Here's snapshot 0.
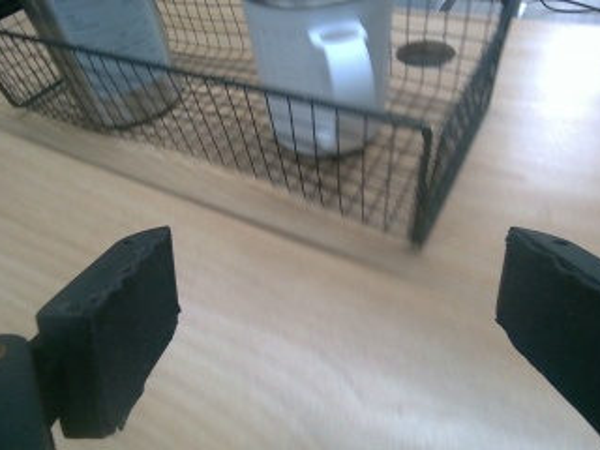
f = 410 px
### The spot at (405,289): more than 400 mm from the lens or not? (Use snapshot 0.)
no

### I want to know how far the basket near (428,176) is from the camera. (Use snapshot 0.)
~183 mm

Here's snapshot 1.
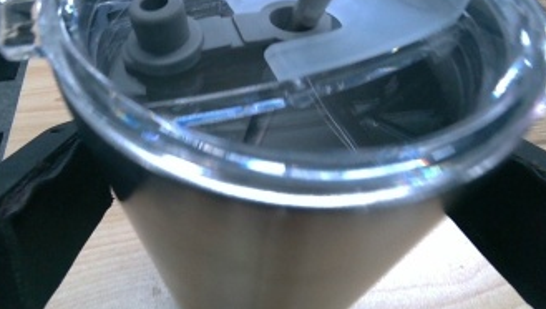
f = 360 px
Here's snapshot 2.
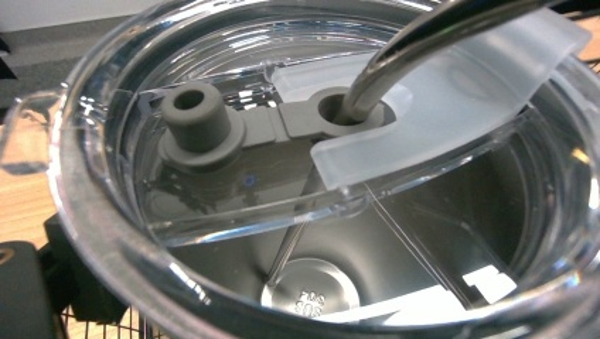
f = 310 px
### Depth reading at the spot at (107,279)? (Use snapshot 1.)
~188 mm

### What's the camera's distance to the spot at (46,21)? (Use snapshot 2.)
~1325 mm

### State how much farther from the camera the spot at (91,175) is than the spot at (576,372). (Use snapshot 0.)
~221 mm

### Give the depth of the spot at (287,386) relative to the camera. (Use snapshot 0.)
~181 mm

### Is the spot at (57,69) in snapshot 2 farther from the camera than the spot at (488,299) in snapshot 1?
yes

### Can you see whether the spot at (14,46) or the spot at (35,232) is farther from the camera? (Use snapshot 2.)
the spot at (14,46)

